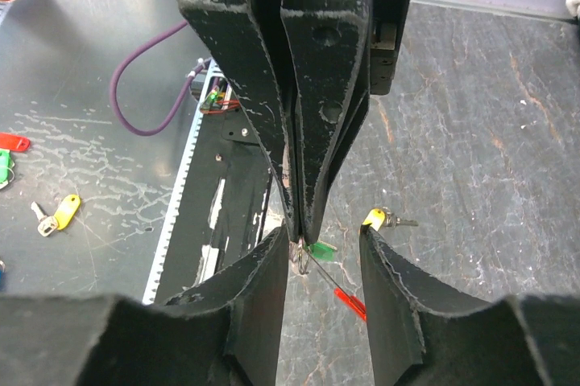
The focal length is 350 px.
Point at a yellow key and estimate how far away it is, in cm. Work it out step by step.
Position in the image: (69, 204)
Edge pixels: (58, 224), (75, 195)
Size in pixels = √((75 - 58)² + (224 - 195)²) = 34 px
Real size ≈ 4.2 cm
Distance = focal length × real size / size in pixels = 350 × 4.2 / 34 = 43.2 cm
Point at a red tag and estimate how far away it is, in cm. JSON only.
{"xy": [6, 141], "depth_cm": 48.1}
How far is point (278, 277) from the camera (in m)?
0.109
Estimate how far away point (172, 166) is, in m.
0.489
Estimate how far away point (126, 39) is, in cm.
55.5
